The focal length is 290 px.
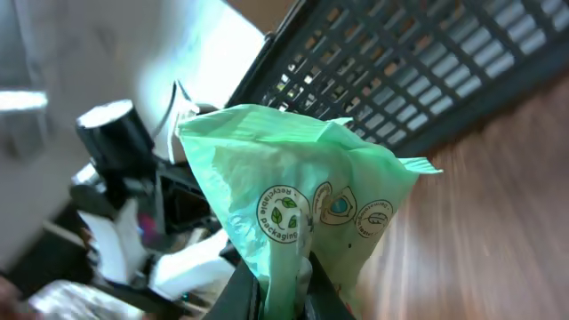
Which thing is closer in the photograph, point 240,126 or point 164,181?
point 240,126

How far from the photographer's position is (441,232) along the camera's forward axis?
1.077 feet

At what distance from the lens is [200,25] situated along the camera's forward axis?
2.830 m

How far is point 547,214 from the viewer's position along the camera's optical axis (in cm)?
24.9

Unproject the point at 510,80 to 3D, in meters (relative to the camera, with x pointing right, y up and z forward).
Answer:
(0.269, 0.092, 0.335)

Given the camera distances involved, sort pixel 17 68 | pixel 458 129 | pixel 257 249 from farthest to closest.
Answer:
1. pixel 17 68
2. pixel 458 129
3. pixel 257 249

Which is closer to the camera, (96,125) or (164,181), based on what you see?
(164,181)

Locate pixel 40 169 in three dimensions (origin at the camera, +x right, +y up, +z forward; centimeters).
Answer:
(-274.6, -11.9, 324.7)

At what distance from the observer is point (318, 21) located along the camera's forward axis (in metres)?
0.329

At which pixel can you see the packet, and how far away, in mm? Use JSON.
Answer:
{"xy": [298, 186], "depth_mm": 76}

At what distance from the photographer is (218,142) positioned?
8.1 centimetres

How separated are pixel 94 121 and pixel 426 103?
0.403m

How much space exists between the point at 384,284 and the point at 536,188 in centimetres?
19.1

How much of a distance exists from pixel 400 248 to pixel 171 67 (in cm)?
314.1

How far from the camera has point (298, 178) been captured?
7.6 cm

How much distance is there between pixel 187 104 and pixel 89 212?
0.698 feet

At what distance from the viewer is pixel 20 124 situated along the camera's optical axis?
2999mm

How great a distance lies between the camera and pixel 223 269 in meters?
0.411
